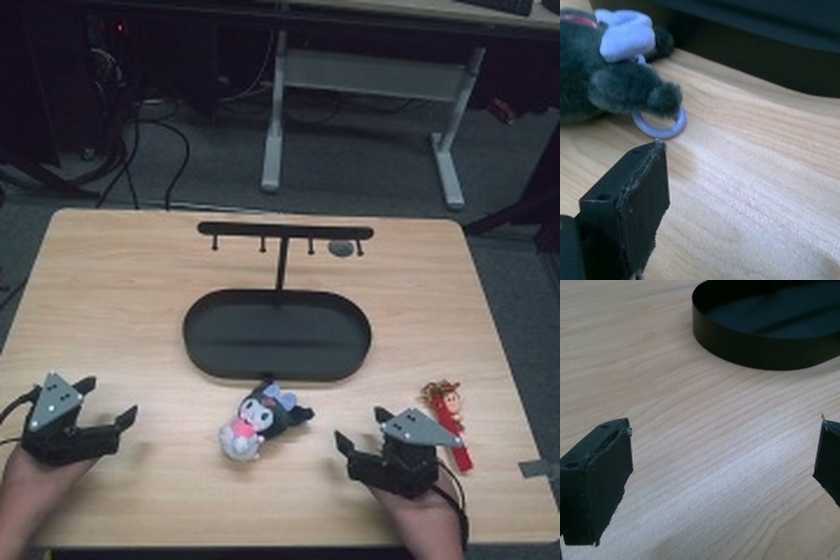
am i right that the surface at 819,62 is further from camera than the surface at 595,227 yes
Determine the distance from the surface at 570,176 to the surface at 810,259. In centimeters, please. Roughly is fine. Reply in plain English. Best guess: 11 cm.
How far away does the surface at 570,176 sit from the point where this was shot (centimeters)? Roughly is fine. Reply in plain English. Roughly 16 cm.
